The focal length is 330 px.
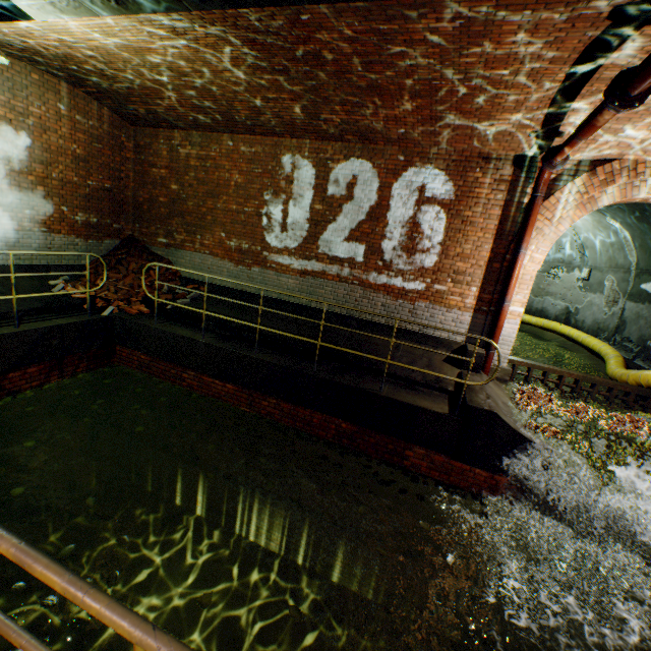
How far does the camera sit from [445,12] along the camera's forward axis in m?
3.11

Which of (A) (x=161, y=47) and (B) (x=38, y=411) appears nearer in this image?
(A) (x=161, y=47)

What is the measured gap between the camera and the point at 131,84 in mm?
6750

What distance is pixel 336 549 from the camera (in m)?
6.47

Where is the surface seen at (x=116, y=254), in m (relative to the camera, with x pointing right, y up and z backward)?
(-5.82, 1.97, -9.07)

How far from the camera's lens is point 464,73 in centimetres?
438

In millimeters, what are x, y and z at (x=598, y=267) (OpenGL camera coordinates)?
(9918, 2124, -11820)

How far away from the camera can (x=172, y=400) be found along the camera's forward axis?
23.7ft

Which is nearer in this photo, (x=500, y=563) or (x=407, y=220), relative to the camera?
(x=500, y=563)

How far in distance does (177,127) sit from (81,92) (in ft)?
6.84

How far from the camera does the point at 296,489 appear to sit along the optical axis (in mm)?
6527

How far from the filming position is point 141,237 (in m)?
9.54

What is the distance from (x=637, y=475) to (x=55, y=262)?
12430 mm

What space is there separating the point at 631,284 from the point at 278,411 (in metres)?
11.5

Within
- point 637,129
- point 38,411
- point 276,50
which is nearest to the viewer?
point 276,50

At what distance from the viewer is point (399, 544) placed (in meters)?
5.97

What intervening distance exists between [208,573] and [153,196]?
9403 mm

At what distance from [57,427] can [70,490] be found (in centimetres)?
173

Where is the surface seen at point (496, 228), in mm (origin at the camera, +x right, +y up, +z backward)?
(3414, 1935, -6484)

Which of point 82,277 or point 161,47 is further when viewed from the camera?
point 82,277

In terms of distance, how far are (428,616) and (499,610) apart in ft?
4.22

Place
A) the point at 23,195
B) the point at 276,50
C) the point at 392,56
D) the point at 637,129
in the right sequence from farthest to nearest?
the point at 23,195
the point at 637,129
the point at 276,50
the point at 392,56

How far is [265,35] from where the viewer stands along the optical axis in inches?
161
